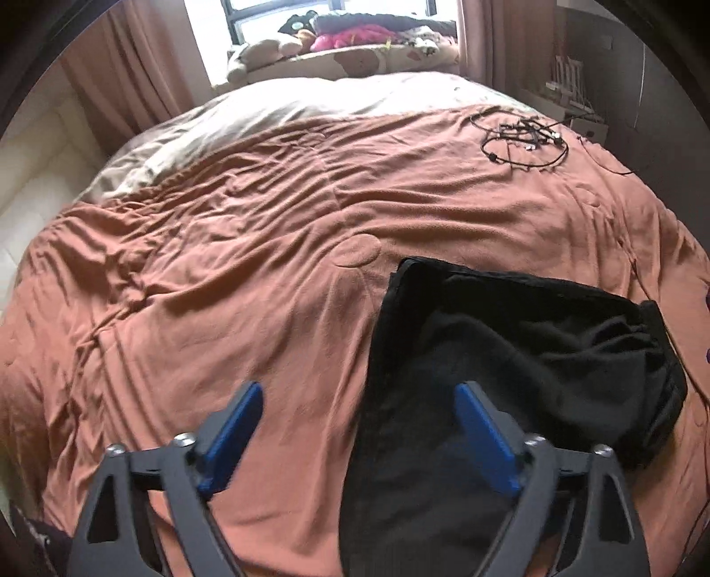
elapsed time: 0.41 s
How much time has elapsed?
0.41 s
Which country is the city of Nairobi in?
Nairobi is in Kenya.
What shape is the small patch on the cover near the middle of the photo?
It is roughly oval.
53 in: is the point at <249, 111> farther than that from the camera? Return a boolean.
false
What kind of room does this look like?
A bedroom
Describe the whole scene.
A wrinkled, rust-orange cover is spread over a bed, with a folded black cloth item and a tangle of dark cord lying on it. Two gripper fingers with blue pads reach in from the bottom. Behind the bed there are pinkish curtains, a window and a pile of soft things on the sill.
